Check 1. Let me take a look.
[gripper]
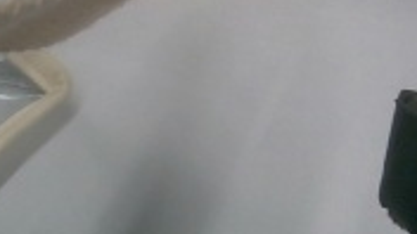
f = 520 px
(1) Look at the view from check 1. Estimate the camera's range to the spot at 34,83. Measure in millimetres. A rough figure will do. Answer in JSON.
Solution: {"value_mm": 175}
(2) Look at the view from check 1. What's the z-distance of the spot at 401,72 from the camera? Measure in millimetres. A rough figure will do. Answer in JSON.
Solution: {"value_mm": 236}
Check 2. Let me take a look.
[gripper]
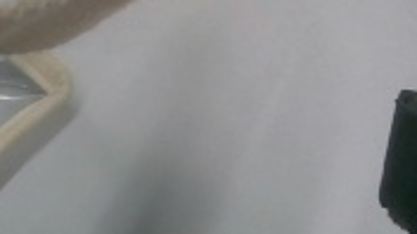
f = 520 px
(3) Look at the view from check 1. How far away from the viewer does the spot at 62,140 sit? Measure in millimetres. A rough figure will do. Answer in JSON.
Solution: {"value_mm": 167}
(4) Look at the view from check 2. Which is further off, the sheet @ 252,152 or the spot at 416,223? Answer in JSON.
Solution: {"value": "sheet @ 252,152"}
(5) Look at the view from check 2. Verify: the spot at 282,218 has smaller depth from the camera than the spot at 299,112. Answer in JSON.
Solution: {"value": true}
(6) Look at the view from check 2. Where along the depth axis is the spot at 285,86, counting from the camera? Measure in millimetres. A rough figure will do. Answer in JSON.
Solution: {"value_mm": 212}
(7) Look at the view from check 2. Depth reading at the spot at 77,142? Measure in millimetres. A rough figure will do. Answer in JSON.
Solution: {"value_mm": 168}
